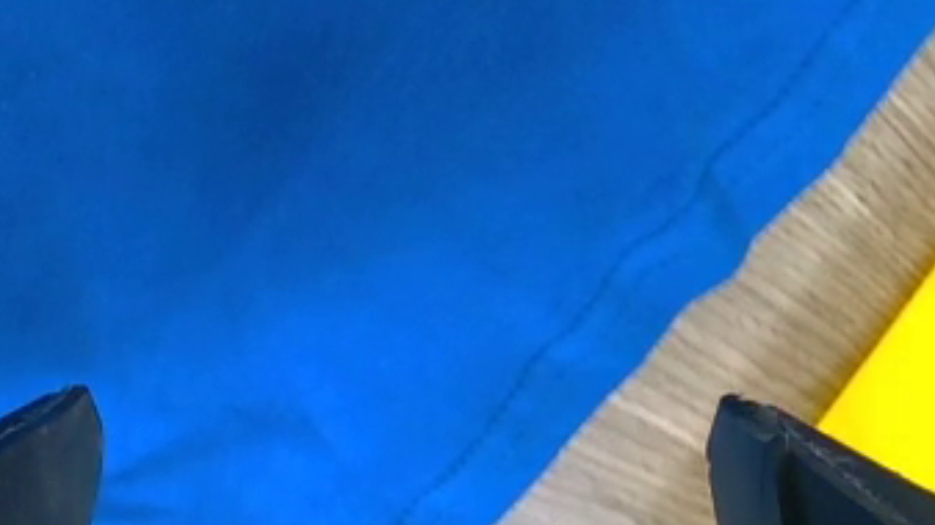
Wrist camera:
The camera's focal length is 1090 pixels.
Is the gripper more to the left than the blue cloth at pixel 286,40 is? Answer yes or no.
no
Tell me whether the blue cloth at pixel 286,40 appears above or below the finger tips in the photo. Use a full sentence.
In the photo, the blue cloth at pixel 286,40 is above the finger tips.
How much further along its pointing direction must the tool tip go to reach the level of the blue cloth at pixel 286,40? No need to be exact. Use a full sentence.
Ignoring sideways offset, the blue cloth at pixel 286,40 is ahead of the fingertips along the tool axis by 0.04 m.
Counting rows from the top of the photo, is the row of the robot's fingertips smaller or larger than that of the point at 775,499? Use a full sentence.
The row number is smaller for the robot's fingertips.
